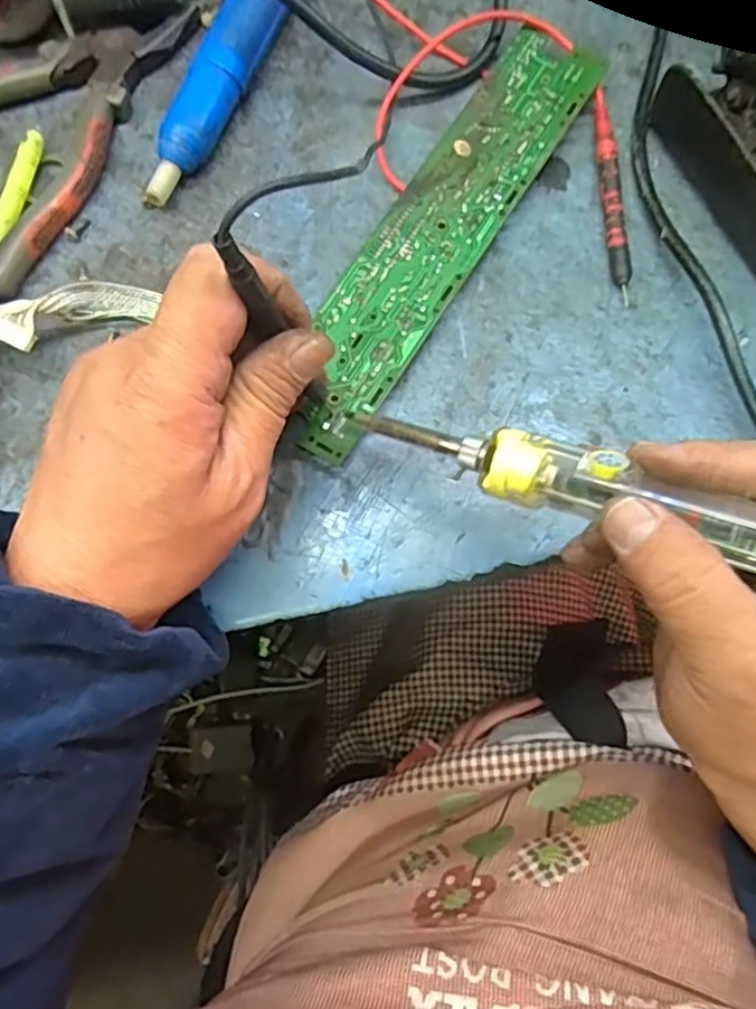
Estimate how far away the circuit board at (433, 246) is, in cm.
33.6
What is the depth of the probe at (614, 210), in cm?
34.9
